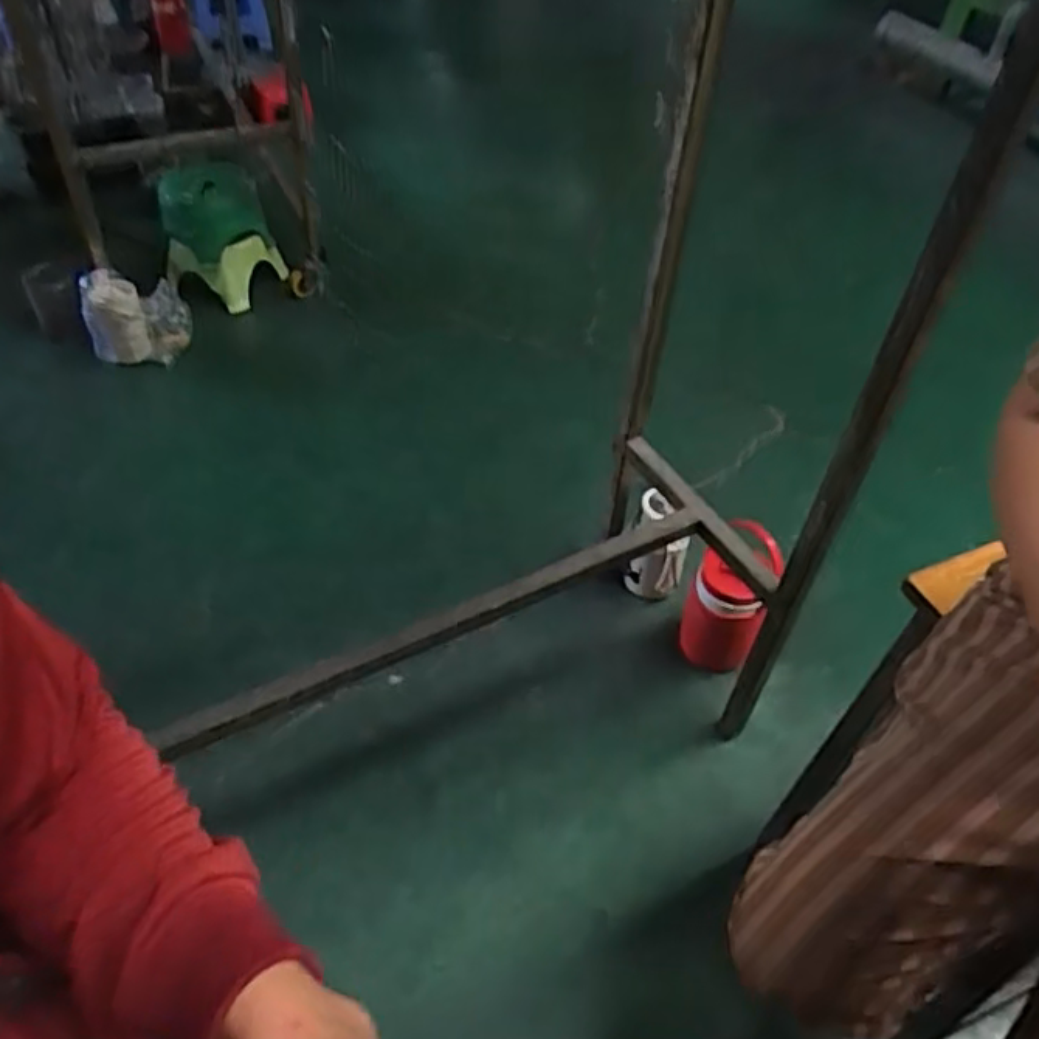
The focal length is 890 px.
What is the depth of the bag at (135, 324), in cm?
167.3
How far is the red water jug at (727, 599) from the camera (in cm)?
148.5
